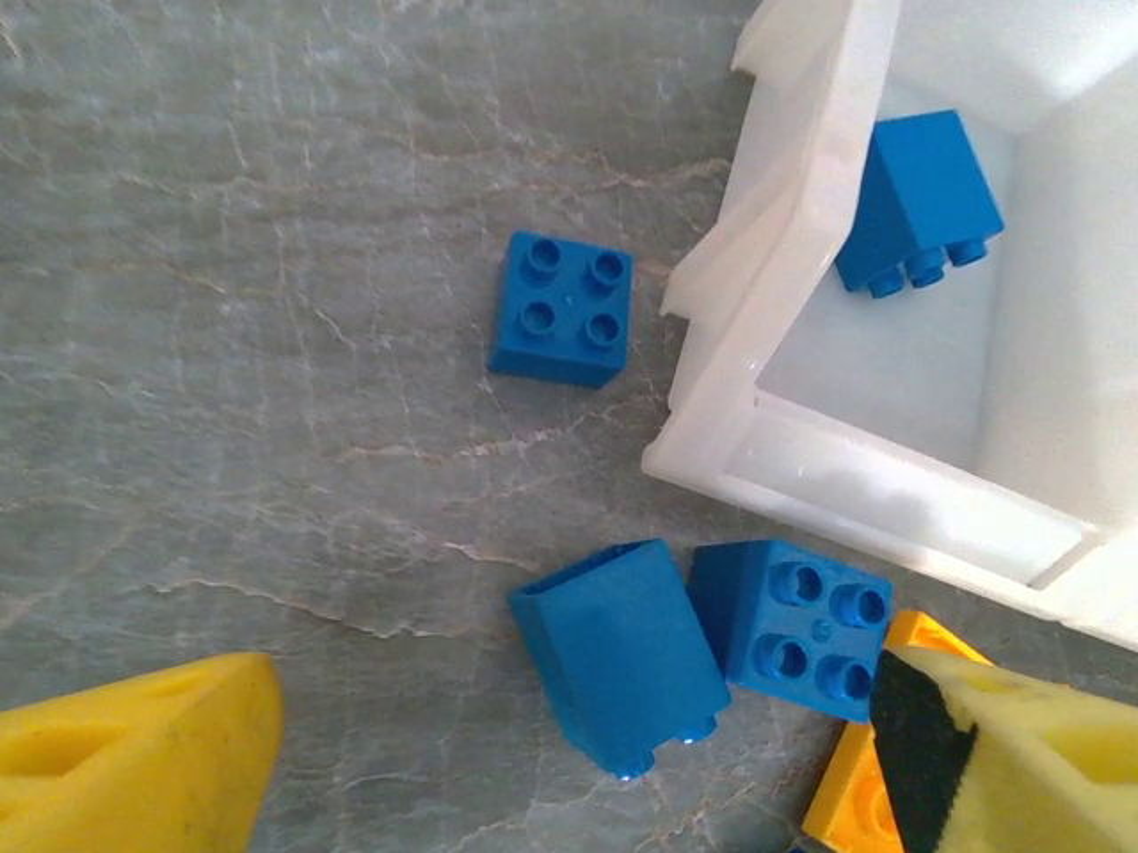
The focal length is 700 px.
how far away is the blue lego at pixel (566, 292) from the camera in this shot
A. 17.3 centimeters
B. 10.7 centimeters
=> A
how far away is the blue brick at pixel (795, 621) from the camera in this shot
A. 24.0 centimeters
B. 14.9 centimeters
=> B
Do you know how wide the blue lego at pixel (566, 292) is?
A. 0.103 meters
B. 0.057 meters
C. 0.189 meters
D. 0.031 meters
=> D
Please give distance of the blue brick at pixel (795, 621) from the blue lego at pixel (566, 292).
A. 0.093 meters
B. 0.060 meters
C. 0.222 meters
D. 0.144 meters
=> A
